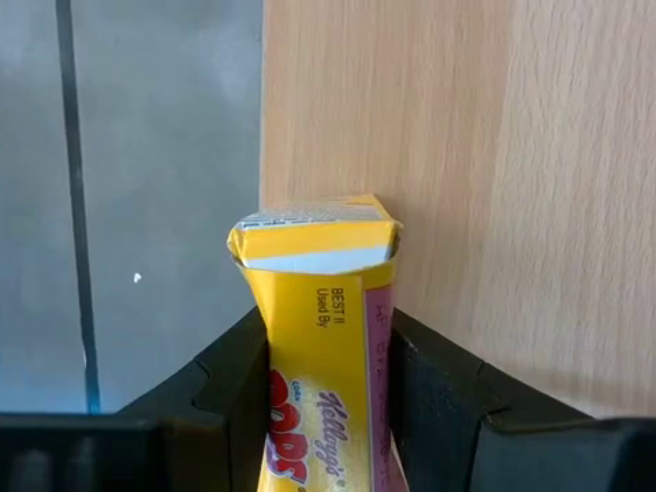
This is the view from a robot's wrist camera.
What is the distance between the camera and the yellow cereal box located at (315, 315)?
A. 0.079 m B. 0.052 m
A
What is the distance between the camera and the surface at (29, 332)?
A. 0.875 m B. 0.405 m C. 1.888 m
C
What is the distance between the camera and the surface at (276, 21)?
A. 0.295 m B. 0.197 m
B
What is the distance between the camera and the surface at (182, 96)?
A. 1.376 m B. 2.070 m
A
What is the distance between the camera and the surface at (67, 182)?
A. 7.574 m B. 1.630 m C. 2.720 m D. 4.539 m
B
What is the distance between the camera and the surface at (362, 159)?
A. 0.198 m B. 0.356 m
A
